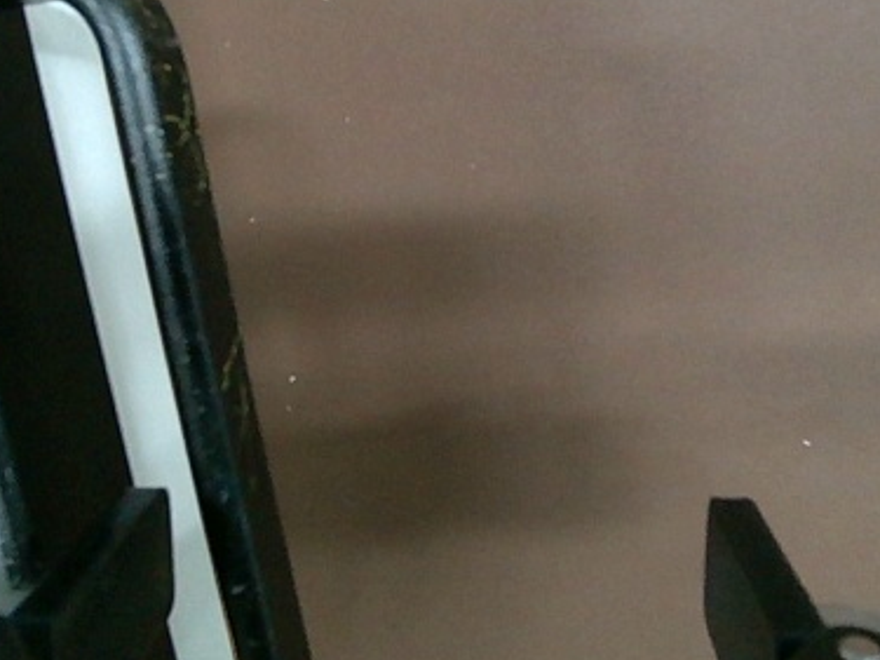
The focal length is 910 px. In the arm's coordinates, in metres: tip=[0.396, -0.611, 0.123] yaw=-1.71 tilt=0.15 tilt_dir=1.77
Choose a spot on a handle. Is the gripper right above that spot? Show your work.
Handle: at (184, 313)
Spot straight below the gripper: (524, 342)
Error right in the image ≈ -0.028 m
Error up in the image ≈ 0.052 m
Image right, in the arm's axes = (cos(yaw), sin(yaw)) = (cos(-1.71), sin(-1.71)) = (-0.139, -0.990)
Image up, in the arm's axes = (-sin(yaw), cos(yaw)) = (0.990, -0.139)
Move = error right × image right + error up × image up = -0.028 × (-0.139, -0.990) + 0.052 × (0.990, -0.139) = (0.055, 0.020) m
Target = tip + move = (0.396, -0.611) + (0.055, 0.020) = (0.451, -0.591) m
Length of the move = √(0.055² + 0.020²) = 0.059 m
Lined up (within 0.02 m)? 0.059 ≥ 0.02, so no
